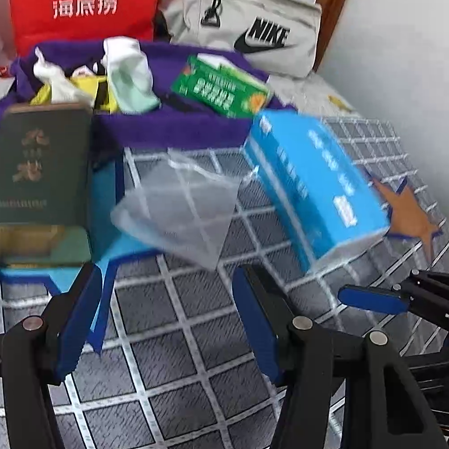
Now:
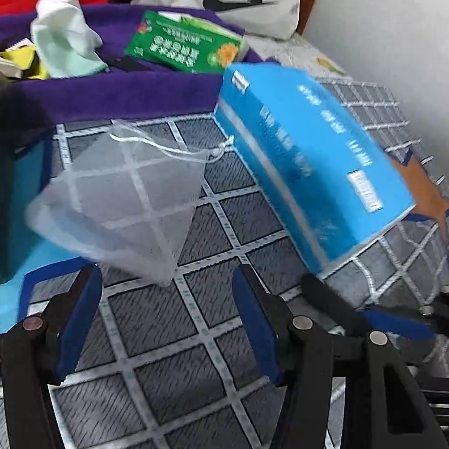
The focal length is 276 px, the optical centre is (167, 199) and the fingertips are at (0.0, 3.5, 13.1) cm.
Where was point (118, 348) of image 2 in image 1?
[179, 311]
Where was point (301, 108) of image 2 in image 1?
[307, 149]
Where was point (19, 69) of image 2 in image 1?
[92, 99]
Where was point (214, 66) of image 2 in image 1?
[246, 111]
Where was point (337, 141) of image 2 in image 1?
[331, 176]
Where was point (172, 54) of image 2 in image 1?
[212, 97]
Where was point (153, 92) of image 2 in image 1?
[199, 130]
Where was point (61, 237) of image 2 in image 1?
[139, 234]
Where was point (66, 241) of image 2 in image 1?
[143, 237]
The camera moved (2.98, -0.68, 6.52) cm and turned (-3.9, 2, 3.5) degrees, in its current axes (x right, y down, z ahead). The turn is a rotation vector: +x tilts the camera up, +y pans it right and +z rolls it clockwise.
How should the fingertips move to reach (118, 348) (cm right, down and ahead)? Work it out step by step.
Match in image 1: (179, 311)
Lens distortion: too large to triangulate
Estimated depth ~ 11.8 cm
Right of the camera ~ -2.4 cm
Down from the camera ~ 7.2 cm
Offset = (right, down, depth) - fingertips = (-2.4, 7.2, 11.8) - (0.0, 3.5, 13.1) = (-2.4, 3.7, -1.3) cm
Between the fingers? no
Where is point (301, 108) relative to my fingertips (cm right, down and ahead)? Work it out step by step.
Match in image 1: (307, 149)
Lens distortion: too large to triangulate
Estimated depth ~ 16.0 cm
Right of the camera ~ 8.9 cm
Down from the camera ~ -6.0 cm
Offset = (right, down, depth) - fingertips = (8.9, -6.0, 16.0) - (0.0, 3.5, 13.1) = (8.9, -9.5, 2.9) cm
Between the fingers? no
